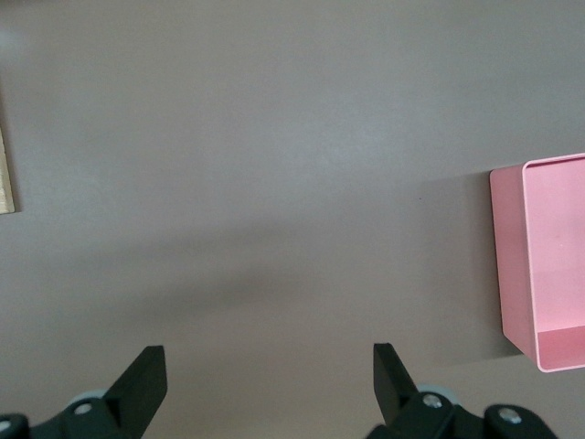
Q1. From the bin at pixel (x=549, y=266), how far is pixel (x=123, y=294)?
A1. ~74 cm

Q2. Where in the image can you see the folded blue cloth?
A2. Not in this picture

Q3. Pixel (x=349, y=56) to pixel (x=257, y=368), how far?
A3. ~56 cm

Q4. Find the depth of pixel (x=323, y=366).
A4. ~63 cm

